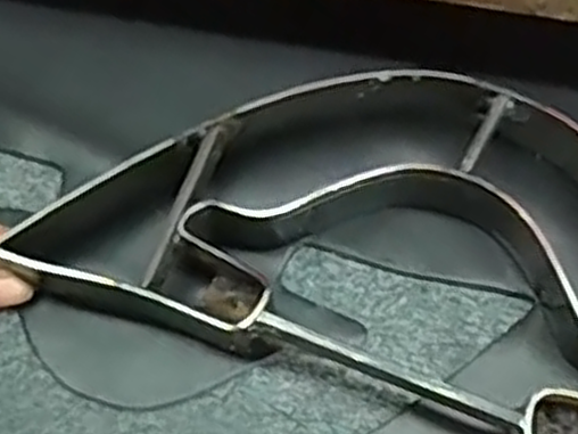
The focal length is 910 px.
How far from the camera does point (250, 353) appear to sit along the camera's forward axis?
31.7 centimetres

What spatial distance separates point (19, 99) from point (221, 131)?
0.329 ft

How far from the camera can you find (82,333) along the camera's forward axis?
0.326 m

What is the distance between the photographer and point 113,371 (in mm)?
319

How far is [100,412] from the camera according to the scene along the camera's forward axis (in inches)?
12.33

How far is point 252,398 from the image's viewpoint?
31.2 centimetres

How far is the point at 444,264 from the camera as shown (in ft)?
1.070

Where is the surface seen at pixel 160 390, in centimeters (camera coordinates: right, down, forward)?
(-4.4, 6.0, 31.4)

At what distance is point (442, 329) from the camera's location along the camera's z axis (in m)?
0.318

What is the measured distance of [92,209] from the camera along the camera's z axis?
316mm

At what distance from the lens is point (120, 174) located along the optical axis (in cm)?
31.5

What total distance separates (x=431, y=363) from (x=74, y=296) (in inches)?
5.07

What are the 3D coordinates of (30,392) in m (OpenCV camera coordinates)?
(-0.090, 0.061, 0.318)

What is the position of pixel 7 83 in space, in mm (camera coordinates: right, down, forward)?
(-114, -54, 375)
